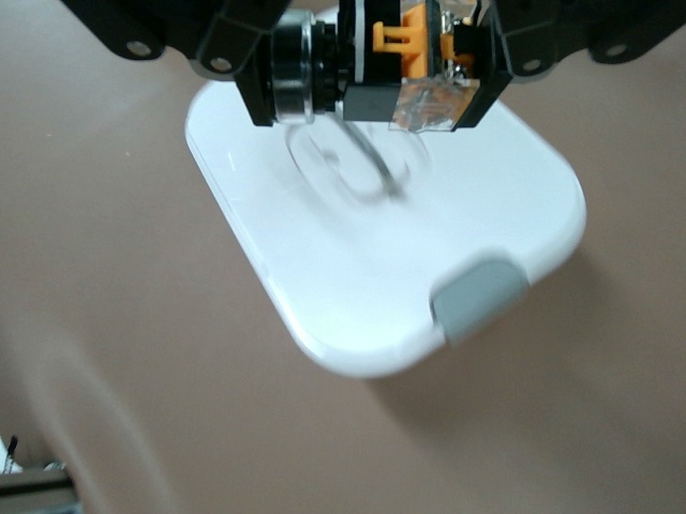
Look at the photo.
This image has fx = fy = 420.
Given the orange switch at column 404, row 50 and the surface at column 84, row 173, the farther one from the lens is the surface at column 84, row 173.
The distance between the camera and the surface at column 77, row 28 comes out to 30.2 inches.
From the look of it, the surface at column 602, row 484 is 13.5 inches from the camera.
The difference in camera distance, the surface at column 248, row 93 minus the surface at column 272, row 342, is -12.5 inches.
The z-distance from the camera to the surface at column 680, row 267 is 15.8 inches.
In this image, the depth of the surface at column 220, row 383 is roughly 17.4 inches.
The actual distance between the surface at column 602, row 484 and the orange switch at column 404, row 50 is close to 15.5 inches.
